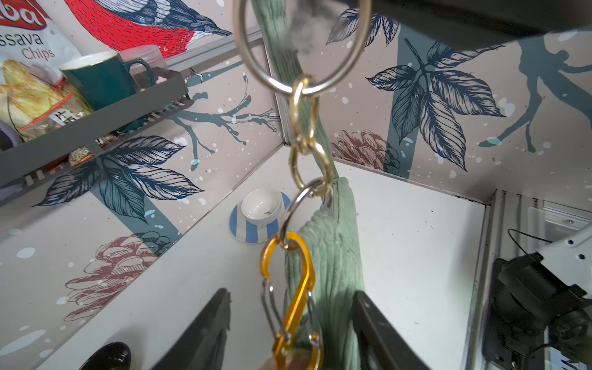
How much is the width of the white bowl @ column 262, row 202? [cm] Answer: Measured across, the white bowl @ column 262, row 202 comes to 11.8 cm.
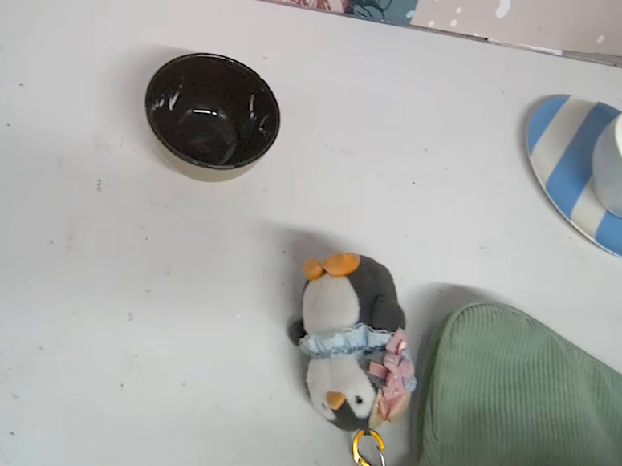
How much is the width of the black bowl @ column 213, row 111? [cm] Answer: Measured across, the black bowl @ column 213, row 111 comes to 10.9 cm.
